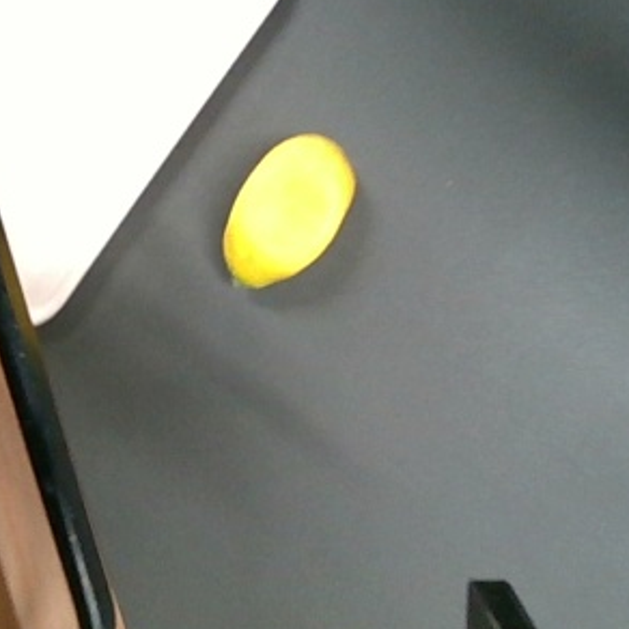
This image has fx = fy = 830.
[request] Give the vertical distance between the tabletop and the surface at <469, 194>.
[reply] About 0.0 centimetres.
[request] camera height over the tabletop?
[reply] About 45.8 centimetres.
